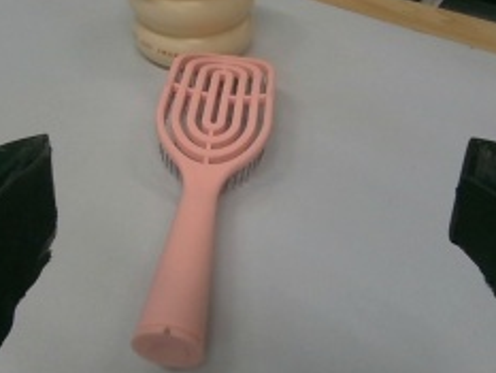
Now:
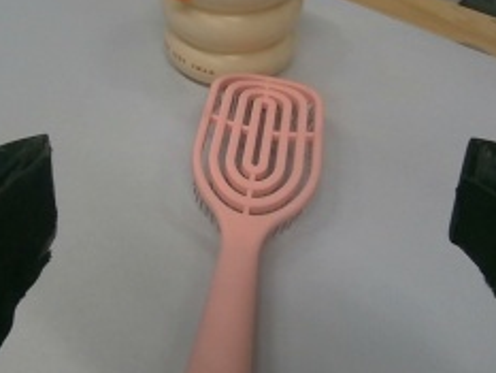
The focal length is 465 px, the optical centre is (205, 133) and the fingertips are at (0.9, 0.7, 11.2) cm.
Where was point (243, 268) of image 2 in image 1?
[202, 208]
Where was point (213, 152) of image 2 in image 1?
[175, 114]
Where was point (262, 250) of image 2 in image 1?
[221, 195]
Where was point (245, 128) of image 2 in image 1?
[204, 94]
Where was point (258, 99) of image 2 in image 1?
[217, 71]
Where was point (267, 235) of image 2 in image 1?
[224, 181]
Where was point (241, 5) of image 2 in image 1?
out of view
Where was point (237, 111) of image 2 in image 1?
[197, 81]
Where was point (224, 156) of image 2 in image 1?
[185, 117]
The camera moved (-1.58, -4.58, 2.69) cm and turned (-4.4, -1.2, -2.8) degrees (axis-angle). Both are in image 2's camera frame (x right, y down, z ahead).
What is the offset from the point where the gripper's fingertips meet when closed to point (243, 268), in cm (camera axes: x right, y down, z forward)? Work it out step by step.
In image 1: (202, 208)
Lens distortion: small
Corrected for the turn = (202, 208) rotated by (4.4, 1.2, 2.8) degrees = (209, 172)
Parallax in y = 172 − 268 = -96 px
Pixels from centre = 172 − 133 = 39 px
Depth = (focal length × move down − pixels from centre × move ahead) / parallax = (465 × (-4.58) − 39 × 2.69) / (-96) = (-2129.7 − 104.91) / (-96) = -2234.61 / (-96) = 23.3 cm
Right of the camera = (x − centre x) × depth / focal length = (243 − 205) × 23.3 / 465 = 1.9 cm
Down from the camera = (y − centre y) × depth / focal length = (268 − 133) × 23.3 / 465 = 6.8 cm
From the fingertips = (right, down, depth) − fingertips = (1.9, 6.8, 23.3) − (0.9, 0.7, 11.2) = (1.0, 6.1, 12.1) cm
Between the fingers? no
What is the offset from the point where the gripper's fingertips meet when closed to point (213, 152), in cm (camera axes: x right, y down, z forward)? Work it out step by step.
In image 1: (175, 114)
Lens distortion: small
Corrected for the turn = (175, 114) rotated by (4.4, 1.2, 2.8) degrees = (186, 77)
Parallax in y = 77 − 152 = -75 px
Pixels from centre = 77 − 133 = -56 px
Depth = (focal length × move down − pixels from centre × move ahead) / parallax = (465 × (-4.58) − (-56) × 2.69) / (-75) = (-2129.7 − (-150.64)) / (-75) = -1979.06 / (-75) = 26.4 cm
Right of the camera = (x − centre x) × depth / focal length = (213 − 205) × 26.4 / 465 = 0.5 cm
Down from the camera = (y − centre y) × depth / focal length = (152 − 133) × 26.4 / 465 = 1.1 cm
From the fingertips = (right, down, depth) − fingertips = (0.5, 1.1, 26.4) − (0.9, 0.7, 11.2) = (-0.4, 0.4, 15.2) cm
Between the fingers? no
